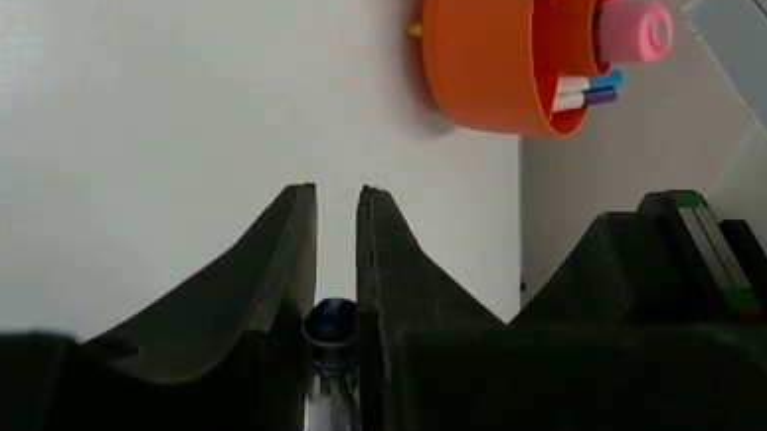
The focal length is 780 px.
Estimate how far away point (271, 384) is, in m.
0.077
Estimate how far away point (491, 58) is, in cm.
50.1
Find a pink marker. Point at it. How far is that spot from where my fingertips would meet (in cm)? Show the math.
Where the fingertips would meet: at (332, 206), depth ~ 14.9 cm
Pink marker: at (633, 28), depth ~ 50.2 cm
Forward = object depth - fingertip depth = 50.2 - 14.9 = 35.3 cm
Right of the fingertips ~ 17.9 cm
Down from the fingertips ~ -7.1 cm
Straight-line distance = sqrt(forward**2 + right**2 + down**2) = sqrt(35.3**2 + 17.9**2 + (-7.1)**2) = 40.2 cm
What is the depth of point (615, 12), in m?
0.511
